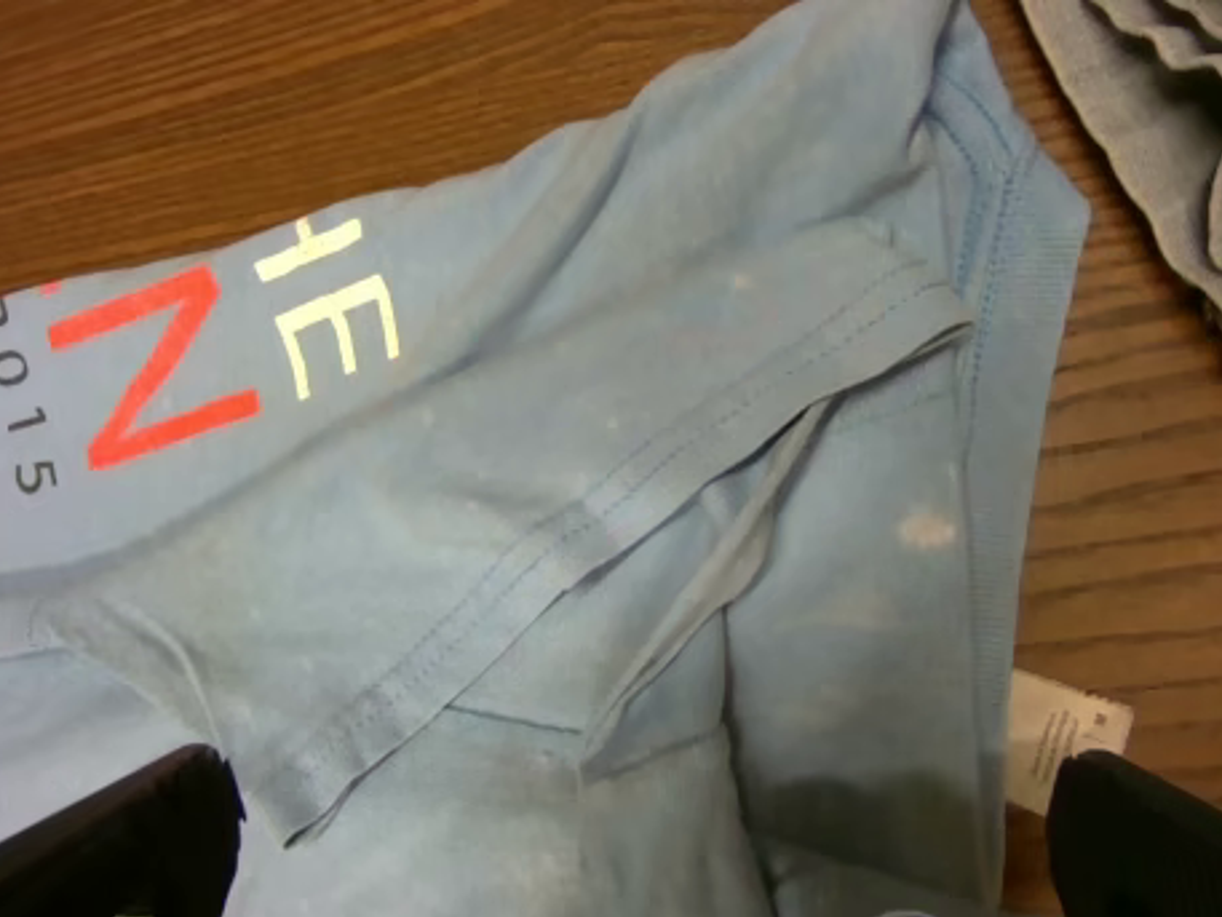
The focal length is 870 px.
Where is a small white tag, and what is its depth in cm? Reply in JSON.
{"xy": [1062, 723], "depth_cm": 17.7}
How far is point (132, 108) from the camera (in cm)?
25.3
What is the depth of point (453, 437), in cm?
19.4
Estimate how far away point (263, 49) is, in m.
0.244
